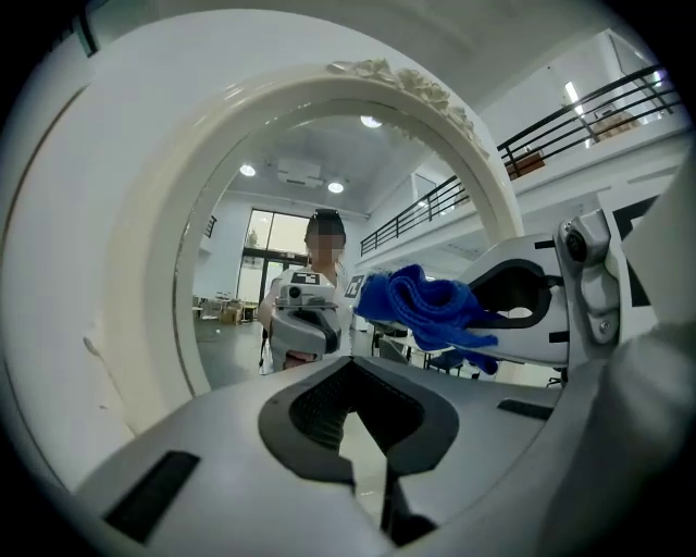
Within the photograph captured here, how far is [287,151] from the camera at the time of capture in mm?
4056

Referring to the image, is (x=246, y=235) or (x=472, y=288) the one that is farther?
(x=246, y=235)

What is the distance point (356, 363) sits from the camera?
0.096 m

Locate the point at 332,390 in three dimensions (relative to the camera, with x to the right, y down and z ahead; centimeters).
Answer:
(-1.0, 6.3, 8.0)

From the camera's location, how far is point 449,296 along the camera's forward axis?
0.098m

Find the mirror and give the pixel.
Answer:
(235, 317)

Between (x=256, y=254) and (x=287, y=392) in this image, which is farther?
(x=256, y=254)

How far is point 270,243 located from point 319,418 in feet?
23.119

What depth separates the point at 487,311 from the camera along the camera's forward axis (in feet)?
0.361

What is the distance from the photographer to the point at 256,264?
5.948 m

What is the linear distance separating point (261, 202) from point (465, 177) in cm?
747.6

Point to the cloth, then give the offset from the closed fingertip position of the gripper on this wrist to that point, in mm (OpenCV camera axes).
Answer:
[430, 309], offset (41, -33, -15)

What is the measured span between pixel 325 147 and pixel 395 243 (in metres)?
3.403

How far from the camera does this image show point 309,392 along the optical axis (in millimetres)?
63

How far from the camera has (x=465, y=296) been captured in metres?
0.098

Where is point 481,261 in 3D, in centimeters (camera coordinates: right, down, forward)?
(10.7, -1.2, 11.3)

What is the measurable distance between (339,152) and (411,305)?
5380mm

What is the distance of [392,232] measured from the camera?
480.0cm

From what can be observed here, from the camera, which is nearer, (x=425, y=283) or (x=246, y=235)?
(x=425, y=283)
